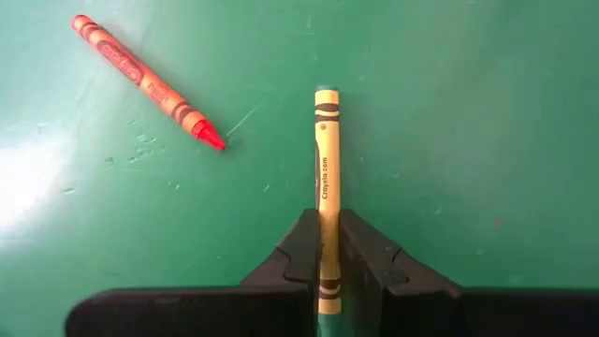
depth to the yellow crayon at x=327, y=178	104 mm.
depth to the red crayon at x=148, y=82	121 mm.
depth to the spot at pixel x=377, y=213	105 mm.
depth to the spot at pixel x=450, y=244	100 mm.
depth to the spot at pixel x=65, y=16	136 mm.
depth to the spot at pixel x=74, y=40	134 mm.
